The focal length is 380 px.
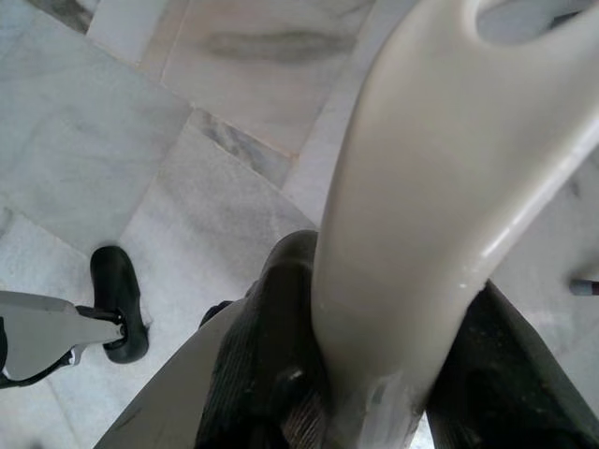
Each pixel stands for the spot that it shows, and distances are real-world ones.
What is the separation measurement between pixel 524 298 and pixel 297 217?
39.9 cm

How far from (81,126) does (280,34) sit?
36.5 cm

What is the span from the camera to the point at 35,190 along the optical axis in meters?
0.642

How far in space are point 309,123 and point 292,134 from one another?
3.3 cm

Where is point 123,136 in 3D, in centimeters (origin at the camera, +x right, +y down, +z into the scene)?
(-29.8, -13.8, 63.2)

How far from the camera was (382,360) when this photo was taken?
0.059 m

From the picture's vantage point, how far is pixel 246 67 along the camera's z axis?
0.621 m

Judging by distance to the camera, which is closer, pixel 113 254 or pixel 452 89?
pixel 452 89

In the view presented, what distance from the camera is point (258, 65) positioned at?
620 mm

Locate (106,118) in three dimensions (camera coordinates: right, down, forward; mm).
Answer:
(-326, -168, 632)

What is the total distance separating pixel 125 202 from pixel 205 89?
232 millimetres

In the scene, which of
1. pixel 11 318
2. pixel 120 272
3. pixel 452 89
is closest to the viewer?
pixel 452 89

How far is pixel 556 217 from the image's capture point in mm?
609

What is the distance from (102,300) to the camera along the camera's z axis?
0.589m

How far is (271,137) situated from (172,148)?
167 mm

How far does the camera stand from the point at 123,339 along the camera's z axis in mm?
583

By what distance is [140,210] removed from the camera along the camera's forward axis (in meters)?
0.638

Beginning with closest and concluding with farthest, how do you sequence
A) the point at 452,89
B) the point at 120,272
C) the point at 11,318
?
the point at 452,89, the point at 11,318, the point at 120,272

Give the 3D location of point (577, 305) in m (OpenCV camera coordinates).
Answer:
(0.452, 0.143, 0.623)

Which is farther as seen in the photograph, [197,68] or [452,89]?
[197,68]

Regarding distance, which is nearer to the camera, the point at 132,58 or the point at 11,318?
the point at 11,318

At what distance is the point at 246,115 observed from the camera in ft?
2.053
